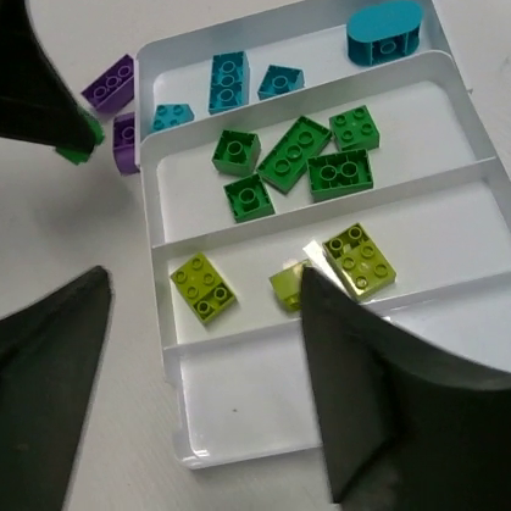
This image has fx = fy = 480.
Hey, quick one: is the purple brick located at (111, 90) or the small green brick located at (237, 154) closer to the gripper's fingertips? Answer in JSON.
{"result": "small green brick"}
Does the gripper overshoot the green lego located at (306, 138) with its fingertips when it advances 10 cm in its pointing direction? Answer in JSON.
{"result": false}
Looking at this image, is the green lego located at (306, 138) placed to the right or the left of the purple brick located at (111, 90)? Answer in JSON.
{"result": "right"}
